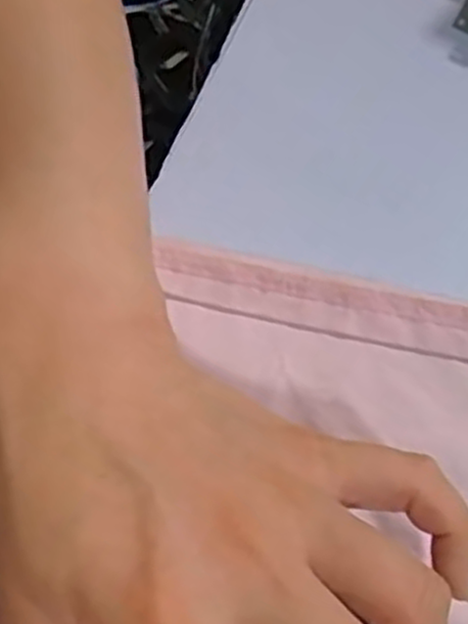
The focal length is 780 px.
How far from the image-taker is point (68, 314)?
0.219 metres

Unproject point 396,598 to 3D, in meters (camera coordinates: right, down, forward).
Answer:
(0.039, 0.068, 0.180)

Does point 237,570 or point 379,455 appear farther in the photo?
point 379,455

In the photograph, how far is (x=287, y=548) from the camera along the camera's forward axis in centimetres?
18.4

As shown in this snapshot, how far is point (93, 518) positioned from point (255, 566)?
40 mm

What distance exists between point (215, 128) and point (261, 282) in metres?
0.435

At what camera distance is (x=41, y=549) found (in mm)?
185

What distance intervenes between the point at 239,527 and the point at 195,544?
12 millimetres

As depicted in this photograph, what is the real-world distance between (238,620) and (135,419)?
5.7 centimetres

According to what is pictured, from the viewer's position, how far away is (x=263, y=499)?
19.2cm

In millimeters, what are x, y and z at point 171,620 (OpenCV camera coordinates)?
(-14, 68, 168)

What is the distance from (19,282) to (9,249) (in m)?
0.011

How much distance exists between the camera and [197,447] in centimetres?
20.0

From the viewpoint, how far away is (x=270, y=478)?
0.199 metres

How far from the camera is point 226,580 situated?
17.5 cm

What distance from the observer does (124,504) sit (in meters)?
0.185

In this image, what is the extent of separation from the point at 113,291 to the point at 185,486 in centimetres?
6.6

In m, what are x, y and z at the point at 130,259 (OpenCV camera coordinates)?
(-0.031, -0.015, 0.239)

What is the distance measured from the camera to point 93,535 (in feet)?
0.598
